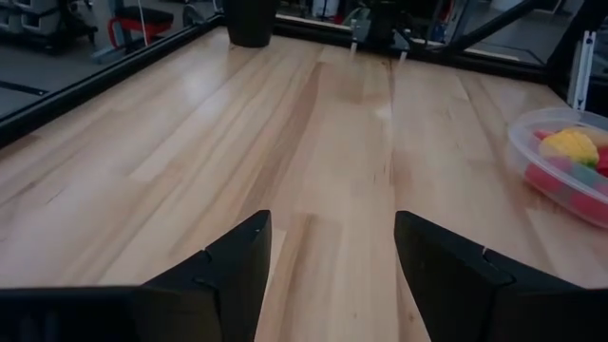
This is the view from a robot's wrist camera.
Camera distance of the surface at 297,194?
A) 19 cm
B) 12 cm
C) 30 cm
C)
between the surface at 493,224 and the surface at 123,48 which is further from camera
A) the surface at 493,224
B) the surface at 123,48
B)
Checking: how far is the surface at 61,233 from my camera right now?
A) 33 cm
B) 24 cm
B)
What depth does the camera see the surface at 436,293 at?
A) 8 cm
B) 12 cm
A)
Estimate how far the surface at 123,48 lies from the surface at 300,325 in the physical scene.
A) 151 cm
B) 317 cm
B)
